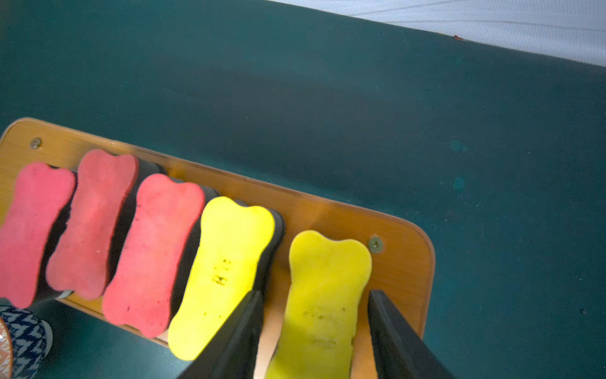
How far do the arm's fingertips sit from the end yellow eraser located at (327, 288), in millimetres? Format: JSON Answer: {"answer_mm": 11}
